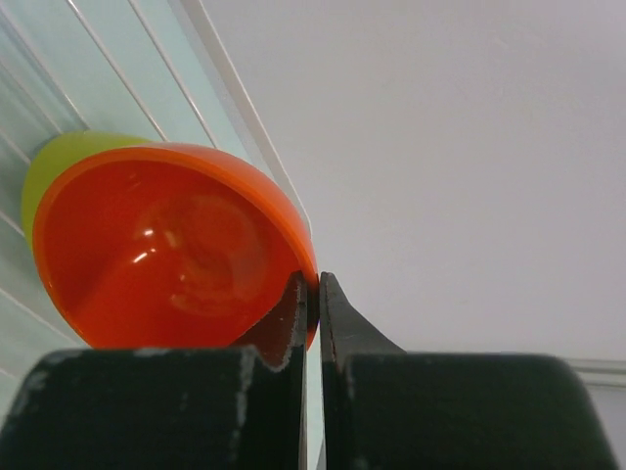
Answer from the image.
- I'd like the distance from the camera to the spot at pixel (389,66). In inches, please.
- 12.1 in
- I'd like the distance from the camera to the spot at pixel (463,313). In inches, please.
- 20.0 in
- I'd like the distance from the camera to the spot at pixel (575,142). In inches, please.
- 12.4 in
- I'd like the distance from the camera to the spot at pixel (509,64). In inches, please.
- 11.3 in
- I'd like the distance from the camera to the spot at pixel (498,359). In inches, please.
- 1.4 in
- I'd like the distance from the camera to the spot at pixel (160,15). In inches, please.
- 12.6 in
